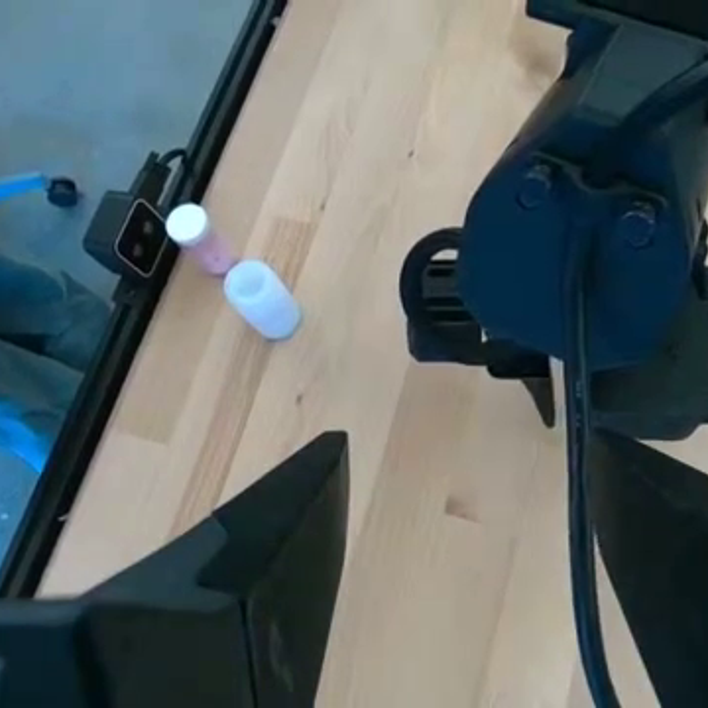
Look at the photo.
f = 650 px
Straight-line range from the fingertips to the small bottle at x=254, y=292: 305 millimeters.
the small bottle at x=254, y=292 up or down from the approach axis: Down.
